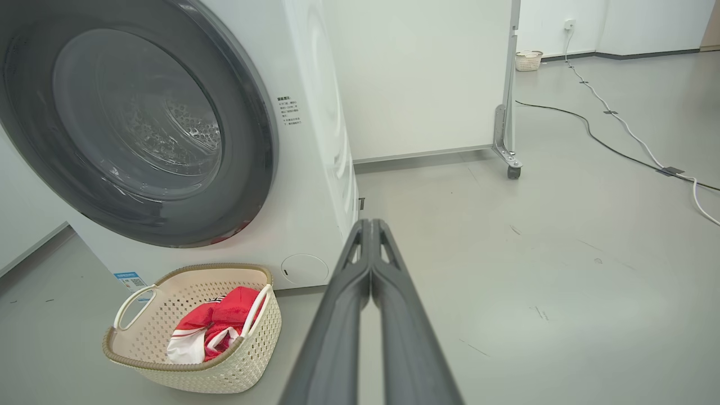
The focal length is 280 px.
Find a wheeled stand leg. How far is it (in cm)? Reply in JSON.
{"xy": [498, 139], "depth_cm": 112.1}
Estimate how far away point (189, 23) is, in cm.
35.3
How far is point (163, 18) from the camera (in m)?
0.354
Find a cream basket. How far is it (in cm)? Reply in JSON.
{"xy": [136, 342], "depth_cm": 56.2}
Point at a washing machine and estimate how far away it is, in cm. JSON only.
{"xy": [171, 106], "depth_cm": 47.9}
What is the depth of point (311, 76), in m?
0.485
